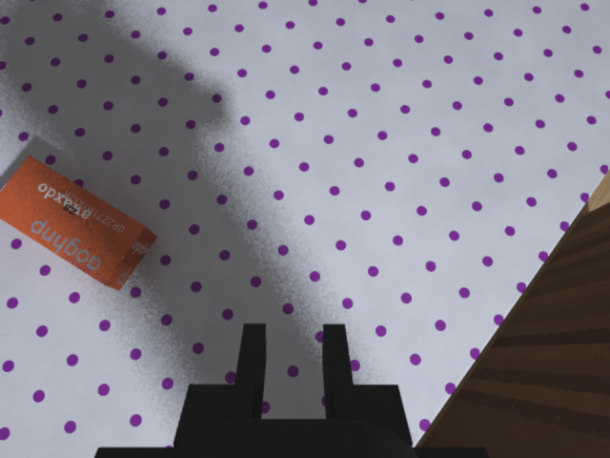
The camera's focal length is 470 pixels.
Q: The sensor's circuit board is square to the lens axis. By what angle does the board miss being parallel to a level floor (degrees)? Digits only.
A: 15
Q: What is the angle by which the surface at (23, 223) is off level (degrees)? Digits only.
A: 0
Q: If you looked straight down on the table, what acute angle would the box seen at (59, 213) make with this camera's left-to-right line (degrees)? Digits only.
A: 31
